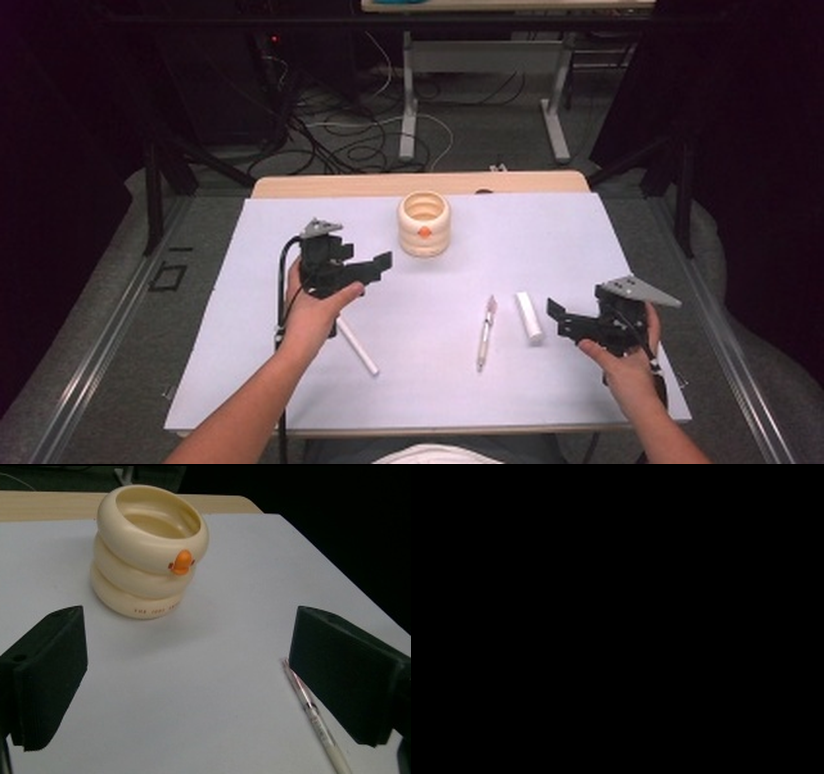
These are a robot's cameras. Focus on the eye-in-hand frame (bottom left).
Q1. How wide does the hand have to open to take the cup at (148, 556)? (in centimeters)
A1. 9.3 centimeters.

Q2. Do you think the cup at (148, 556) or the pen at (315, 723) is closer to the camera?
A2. The cup.

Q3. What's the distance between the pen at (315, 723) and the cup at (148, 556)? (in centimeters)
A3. 22.9 centimeters.

